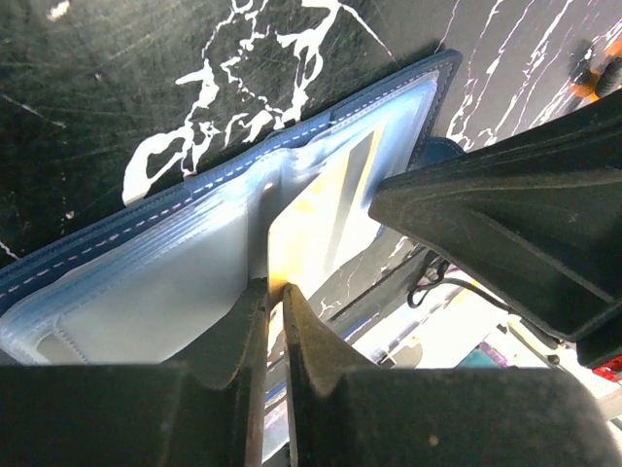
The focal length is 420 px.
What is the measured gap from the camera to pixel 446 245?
155 mm

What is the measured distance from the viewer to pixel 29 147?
64 millimetres

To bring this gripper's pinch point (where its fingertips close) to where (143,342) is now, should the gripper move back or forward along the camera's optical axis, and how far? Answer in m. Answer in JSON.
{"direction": "back", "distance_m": 0.037}

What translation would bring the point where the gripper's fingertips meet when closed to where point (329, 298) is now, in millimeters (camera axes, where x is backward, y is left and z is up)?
(-110, -25, -20)

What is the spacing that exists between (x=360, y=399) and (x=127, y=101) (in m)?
0.06

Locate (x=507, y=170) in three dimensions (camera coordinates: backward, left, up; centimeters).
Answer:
(-12.8, -5.8, 1.9)

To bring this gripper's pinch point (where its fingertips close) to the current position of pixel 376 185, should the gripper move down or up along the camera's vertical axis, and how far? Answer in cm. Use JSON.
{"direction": "up", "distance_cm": 3.7}

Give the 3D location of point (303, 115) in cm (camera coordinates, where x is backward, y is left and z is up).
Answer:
(-11.0, 0.2, 3.1)

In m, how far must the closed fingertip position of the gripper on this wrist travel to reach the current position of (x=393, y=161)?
0.06

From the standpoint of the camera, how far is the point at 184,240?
9.8 cm

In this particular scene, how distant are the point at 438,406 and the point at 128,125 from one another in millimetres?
69

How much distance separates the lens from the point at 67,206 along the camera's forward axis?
7.7 cm

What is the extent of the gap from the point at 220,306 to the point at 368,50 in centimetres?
8.5

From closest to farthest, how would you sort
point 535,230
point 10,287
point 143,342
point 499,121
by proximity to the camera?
point 10,287 → point 143,342 → point 535,230 → point 499,121

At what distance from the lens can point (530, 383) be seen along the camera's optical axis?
0.110 ft

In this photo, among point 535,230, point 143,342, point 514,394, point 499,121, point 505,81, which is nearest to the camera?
point 514,394

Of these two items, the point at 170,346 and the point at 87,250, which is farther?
the point at 170,346

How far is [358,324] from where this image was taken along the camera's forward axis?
1.283 feet

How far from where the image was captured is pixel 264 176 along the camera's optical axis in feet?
0.35

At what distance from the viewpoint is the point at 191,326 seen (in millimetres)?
125

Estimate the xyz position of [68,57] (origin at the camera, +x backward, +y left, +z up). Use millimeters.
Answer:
(-60, 36, 26)

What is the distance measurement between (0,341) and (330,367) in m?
0.07

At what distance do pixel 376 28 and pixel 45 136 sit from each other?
0.263 ft

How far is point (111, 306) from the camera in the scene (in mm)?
93

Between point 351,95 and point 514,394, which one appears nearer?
point 514,394

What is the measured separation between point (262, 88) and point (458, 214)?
8.4 centimetres
